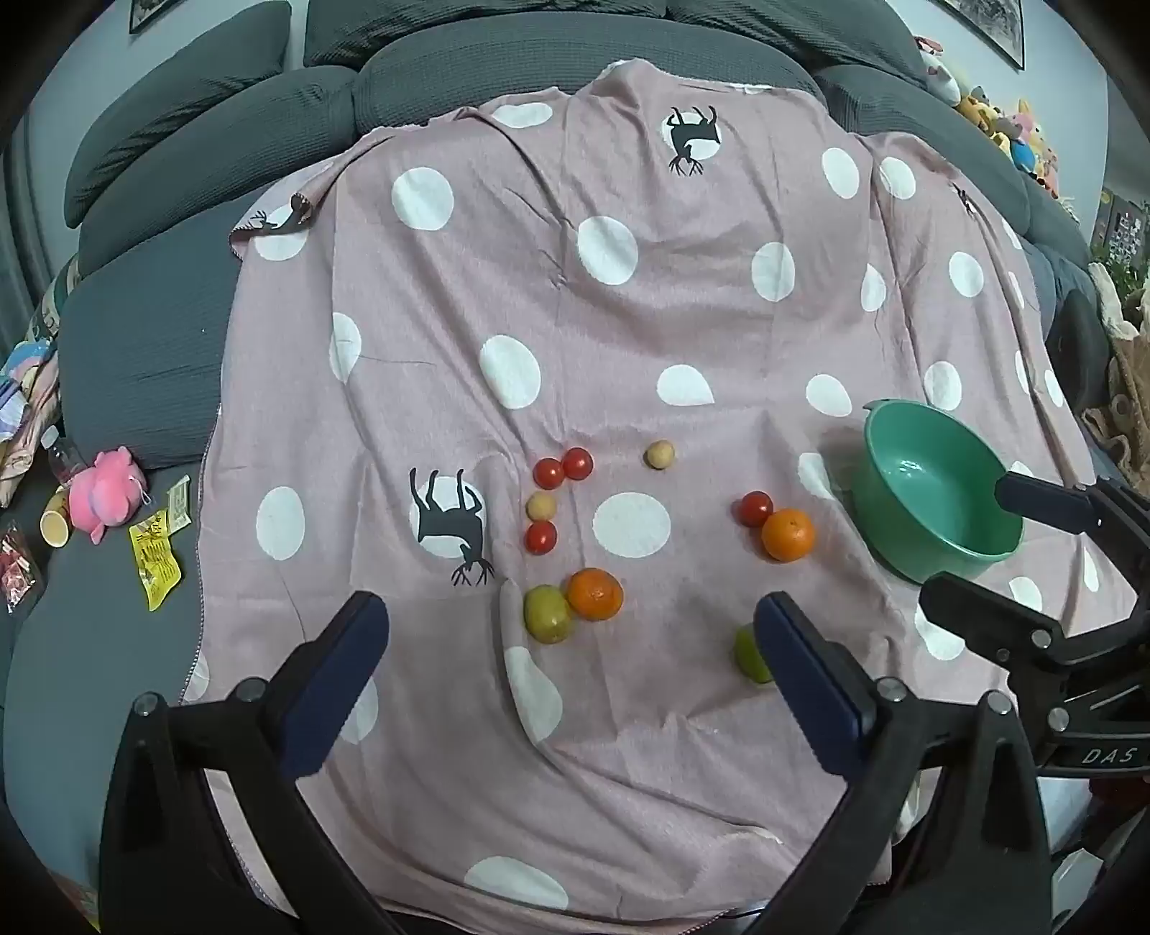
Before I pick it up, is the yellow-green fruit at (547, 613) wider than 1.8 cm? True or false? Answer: True
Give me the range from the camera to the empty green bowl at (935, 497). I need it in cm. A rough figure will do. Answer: 37 cm
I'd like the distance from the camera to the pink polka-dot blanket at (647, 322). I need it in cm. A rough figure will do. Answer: 44 cm
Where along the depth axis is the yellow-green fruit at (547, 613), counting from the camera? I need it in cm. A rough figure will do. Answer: 30 cm
